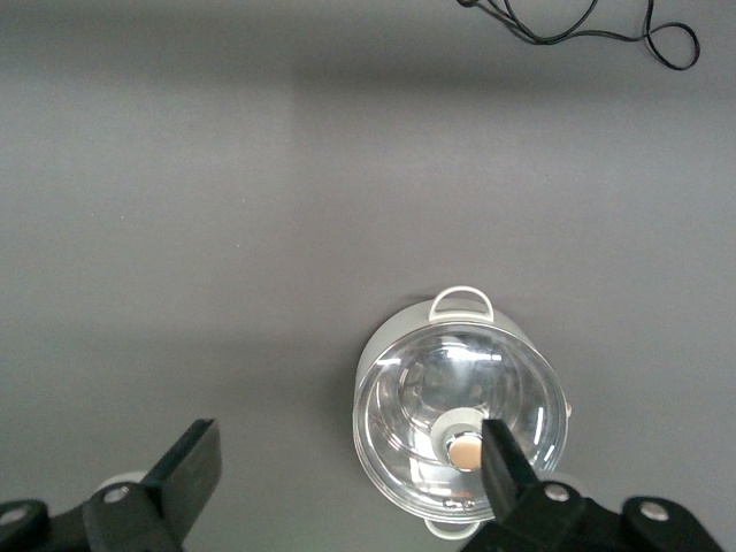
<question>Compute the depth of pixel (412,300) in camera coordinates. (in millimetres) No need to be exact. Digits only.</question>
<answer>614</answer>
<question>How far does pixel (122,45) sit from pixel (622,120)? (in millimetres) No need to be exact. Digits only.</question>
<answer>659</answer>
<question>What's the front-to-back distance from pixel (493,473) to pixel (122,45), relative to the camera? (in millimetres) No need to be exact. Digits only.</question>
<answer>445</answer>
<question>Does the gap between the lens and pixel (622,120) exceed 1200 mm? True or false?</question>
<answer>False</answer>
